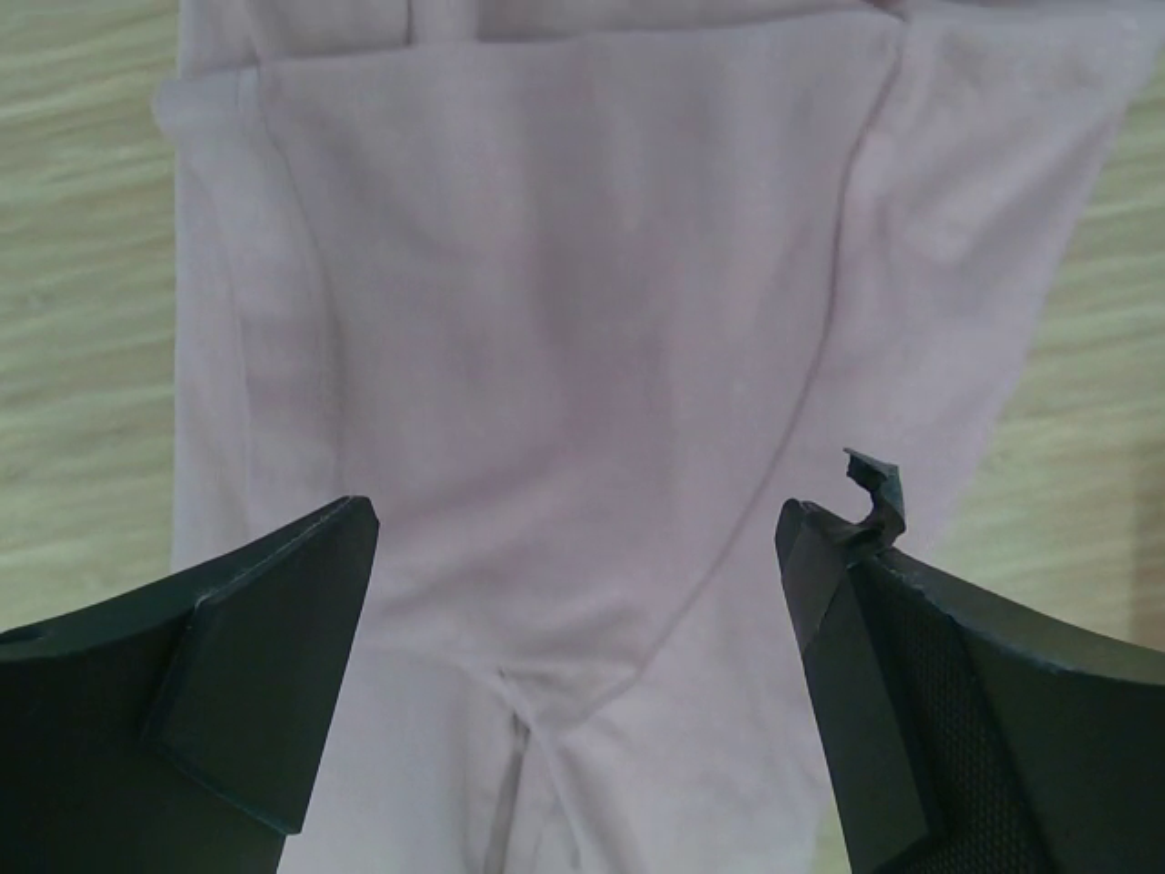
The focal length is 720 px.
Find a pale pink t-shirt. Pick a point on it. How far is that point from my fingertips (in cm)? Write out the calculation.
Where the fingertips would meet: pixel (571, 522), depth ≈ 14.9 cm
Pale pink t-shirt: pixel (559, 277), depth ≈ 20.7 cm
Forward = object depth - fingertip depth = 20.7 - 14.9 = 5.8 cm
Right of the fingertips ≈ -0.5 cm
Down from the fingertips ≈ -6.4 cm
Straight-line distance = sqrt(forward^2 + right^2 + down^2) = sqrt(5.8^2 + (-0.5)^2 + (-6.4)^2) = 8.7 cm
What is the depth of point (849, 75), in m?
0.196
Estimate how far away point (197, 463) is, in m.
0.215
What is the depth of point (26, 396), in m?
0.215
